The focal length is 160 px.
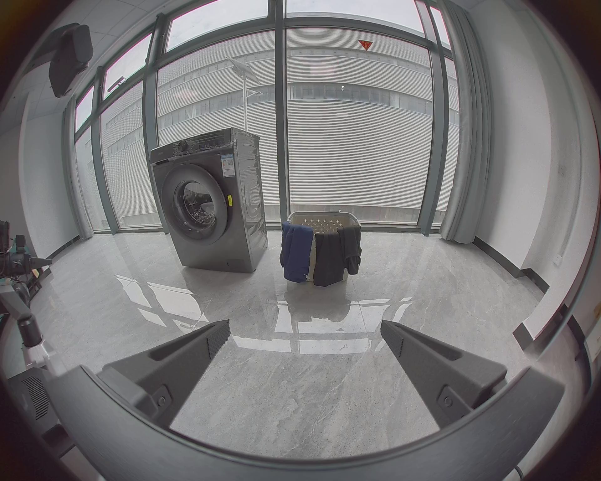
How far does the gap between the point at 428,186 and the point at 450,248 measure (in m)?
0.65

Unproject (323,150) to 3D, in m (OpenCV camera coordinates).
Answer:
(0.202, -0.797, 1.340)

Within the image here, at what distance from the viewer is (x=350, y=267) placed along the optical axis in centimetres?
75.3

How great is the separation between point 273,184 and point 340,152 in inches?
26.92

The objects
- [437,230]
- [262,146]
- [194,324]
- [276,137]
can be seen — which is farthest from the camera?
[437,230]

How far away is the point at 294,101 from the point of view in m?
1.15

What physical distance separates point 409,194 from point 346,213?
40.37 inches

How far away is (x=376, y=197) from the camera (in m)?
1.50

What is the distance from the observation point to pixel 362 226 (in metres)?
1.56

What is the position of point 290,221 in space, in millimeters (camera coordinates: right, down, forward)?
(-57, -110, 948)

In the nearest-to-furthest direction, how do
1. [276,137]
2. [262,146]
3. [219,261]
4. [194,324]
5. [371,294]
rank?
[194,324]
[371,294]
[219,261]
[276,137]
[262,146]

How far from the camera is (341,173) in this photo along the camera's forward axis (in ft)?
4.66

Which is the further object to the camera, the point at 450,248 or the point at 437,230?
the point at 437,230

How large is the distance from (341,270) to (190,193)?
98.1 centimetres

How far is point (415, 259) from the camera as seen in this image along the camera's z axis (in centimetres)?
110.3

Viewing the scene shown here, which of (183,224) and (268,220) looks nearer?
(183,224)

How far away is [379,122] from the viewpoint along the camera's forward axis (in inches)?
46.34

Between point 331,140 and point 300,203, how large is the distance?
64.8 centimetres

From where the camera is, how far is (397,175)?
1.39 meters

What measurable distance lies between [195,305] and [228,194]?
2.037 ft

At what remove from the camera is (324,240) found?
0.77 metres

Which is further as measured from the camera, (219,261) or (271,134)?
(271,134)

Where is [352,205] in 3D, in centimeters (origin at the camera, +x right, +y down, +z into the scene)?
(51.6, -34.2, 155.9)
